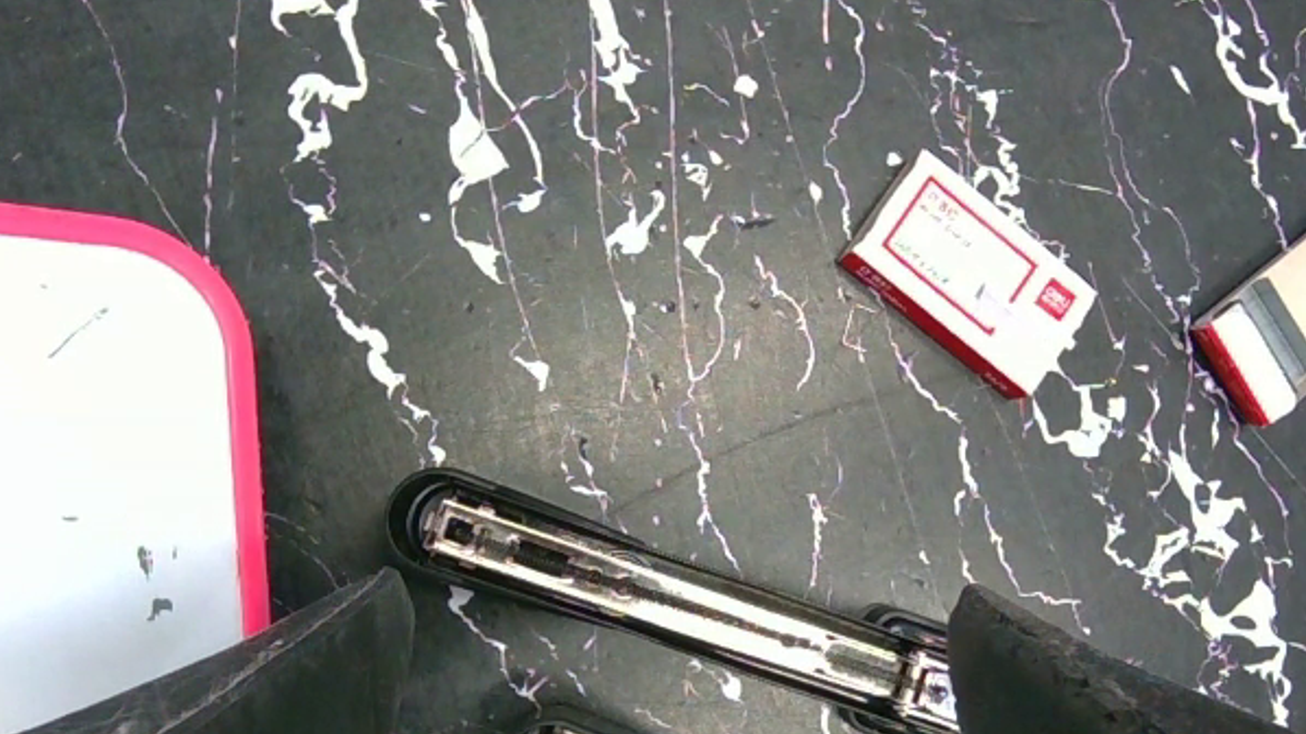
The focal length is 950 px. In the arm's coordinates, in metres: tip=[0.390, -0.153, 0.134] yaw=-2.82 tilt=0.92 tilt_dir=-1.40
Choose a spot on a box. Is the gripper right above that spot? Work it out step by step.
Box: pixel (944, 254)
Spot straight below the gripper: (604, 567)
Error right in the image ≈ 0.099 m
Error up in the image ≈ 0.089 m
Image right, in the arm's axes = (cos(yaw), sin(yaw)) = (cos(-2.82), sin(-2.82)) = (-0.949, -0.316)
Image up, in the arm's axes = (-sin(yaw), cos(yaw)) = (0.316, -0.949)
Move = error right * image right + error up * image up = 0.099 * (-0.949, -0.316) + 0.089 * (0.316, -0.949) = (-0.066, -0.116) m
New position = tip + move = (0.390, -0.153) + (-0.066, -0.116) = (0.324, -0.269) m
Length of the move = sqrt((-0.066)^2 + (-0.116)^2) = 0.133 m
Lined up (within 0.02 m)? 0.133 >= 0.02, so no
